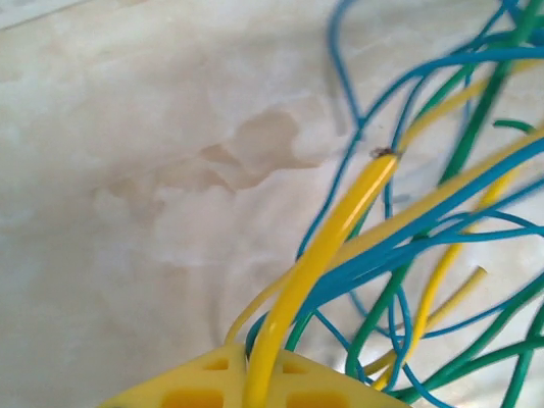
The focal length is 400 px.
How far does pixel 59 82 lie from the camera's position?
14.8cm

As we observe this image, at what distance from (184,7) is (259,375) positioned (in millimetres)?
148

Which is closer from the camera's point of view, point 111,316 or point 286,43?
point 111,316

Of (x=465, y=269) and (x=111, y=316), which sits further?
(x=465, y=269)

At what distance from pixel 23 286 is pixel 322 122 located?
0.413 feet

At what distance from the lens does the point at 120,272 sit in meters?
0.141

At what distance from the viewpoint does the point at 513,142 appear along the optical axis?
0.567 feet

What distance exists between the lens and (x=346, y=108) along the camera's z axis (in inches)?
6.50

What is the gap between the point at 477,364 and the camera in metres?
0.156

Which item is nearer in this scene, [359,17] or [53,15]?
[53,15]

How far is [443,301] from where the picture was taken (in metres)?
0.158

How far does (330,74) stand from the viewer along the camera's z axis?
166 mm

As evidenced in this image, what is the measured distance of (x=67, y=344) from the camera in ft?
0.439

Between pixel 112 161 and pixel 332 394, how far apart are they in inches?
4.51

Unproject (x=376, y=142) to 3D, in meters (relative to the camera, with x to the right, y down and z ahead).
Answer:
(0.042, -0.025, 0.165)

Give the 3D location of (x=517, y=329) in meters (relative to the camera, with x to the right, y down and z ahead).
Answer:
(0.098, 0.050, 0.162)
